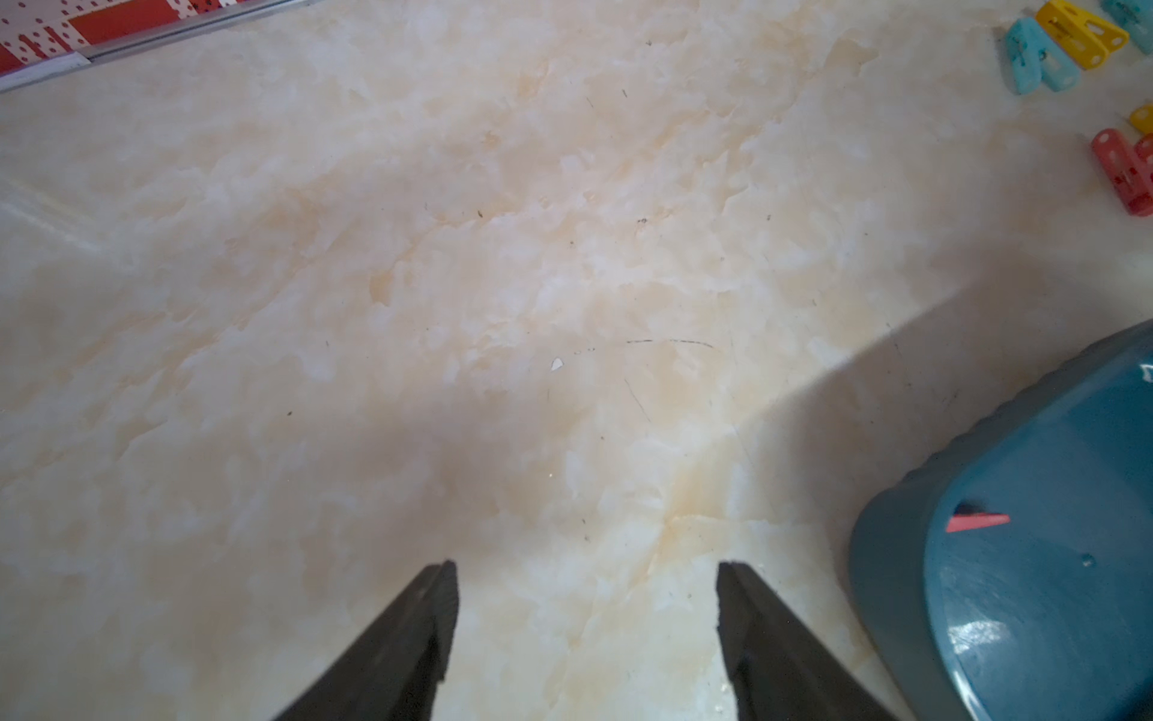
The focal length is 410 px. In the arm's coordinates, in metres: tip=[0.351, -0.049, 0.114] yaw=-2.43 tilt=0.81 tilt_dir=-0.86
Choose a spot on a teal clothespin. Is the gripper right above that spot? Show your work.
Teal clothespin: pixel (1039, 58)
Spot straight below the gripper: (583, 547)
Offset right in the image ≈ 0.311 m
Offset up in the image ≈ 0.282 m
Image right, in the arm's axes = (cos(yaw), sin(yaw)) = (cos(-2.43), sin(-2.43)) = (-0.757, -0.653)
Image up, in the arm's axes = (-sin(yaw), cos(yaw)) = (0.653, -0.757)
Move = offset right · image right + offset up · image up = 0.311 · (-0.757, -0.653) + 0.282 · (0.653, -0.757) = (-0.051, -0.417) m
New position = tip + move = (0.351, -0.049) + (-0.051, -0.417) = (0.300, -0.466) m
Distance to move = √((-0.051)² + (-0.417)²) = 0.420 m
Lined up (within 0.02 m)? 0.420 ≥ 0.02, so no
